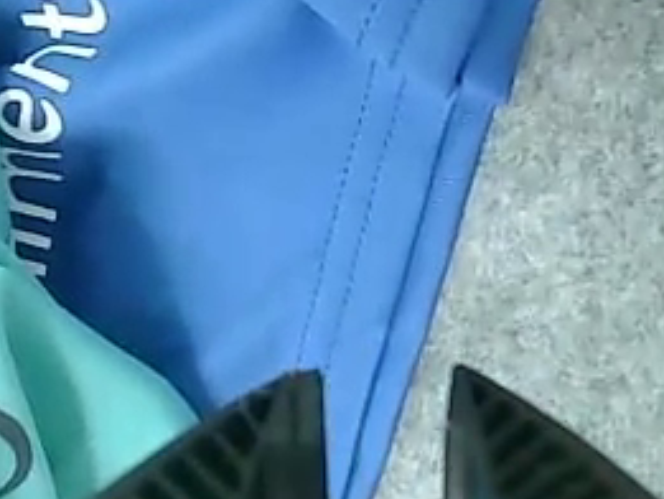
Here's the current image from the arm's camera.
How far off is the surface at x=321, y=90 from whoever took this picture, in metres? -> 0.222 metres
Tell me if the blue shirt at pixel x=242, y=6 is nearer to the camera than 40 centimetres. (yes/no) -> yes
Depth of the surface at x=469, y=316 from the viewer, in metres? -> 0.237 metres
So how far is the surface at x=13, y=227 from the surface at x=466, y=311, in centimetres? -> 9.5 centimetres
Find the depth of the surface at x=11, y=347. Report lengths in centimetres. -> 19.9 centimetres
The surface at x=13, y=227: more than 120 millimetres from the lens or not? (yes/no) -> yes
